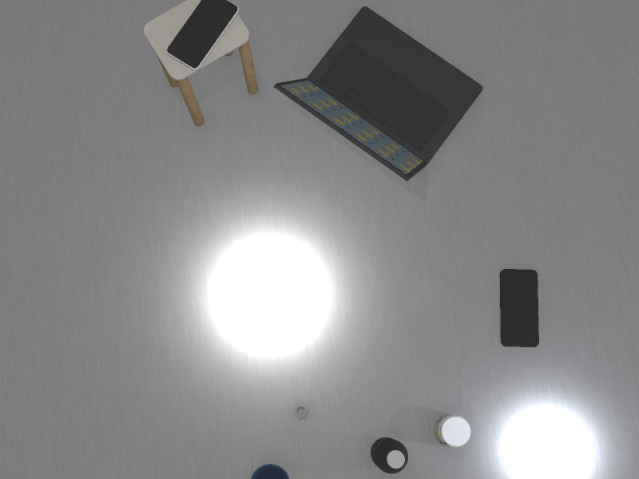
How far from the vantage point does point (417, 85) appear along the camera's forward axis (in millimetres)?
1853

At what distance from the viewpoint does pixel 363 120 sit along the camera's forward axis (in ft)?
5.95

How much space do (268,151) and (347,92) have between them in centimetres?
20.7

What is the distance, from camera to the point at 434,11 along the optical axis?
1.90m

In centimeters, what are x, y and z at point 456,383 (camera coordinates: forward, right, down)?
(174.8, 27.1, 28.6)

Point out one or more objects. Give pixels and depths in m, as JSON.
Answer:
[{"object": "jar", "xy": [452, 430], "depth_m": 1.636}]

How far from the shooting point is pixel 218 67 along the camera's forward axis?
1873 millimetres

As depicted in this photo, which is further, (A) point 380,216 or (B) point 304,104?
(A) point 380,216

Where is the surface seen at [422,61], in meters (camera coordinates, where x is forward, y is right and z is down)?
(1.863, 0.217, -0.375)

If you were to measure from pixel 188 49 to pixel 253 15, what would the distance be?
0.36 m

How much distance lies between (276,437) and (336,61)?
78.4 centimetres

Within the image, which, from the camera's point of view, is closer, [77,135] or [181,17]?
[181,17]

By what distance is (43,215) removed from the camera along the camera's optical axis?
71.33 inches

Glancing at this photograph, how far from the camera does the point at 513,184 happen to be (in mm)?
1825

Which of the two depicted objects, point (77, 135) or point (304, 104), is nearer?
point (304, 104)

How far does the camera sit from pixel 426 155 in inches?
71.82

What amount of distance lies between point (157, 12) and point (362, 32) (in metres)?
0.44

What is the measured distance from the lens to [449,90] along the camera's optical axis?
185.1 centimetres
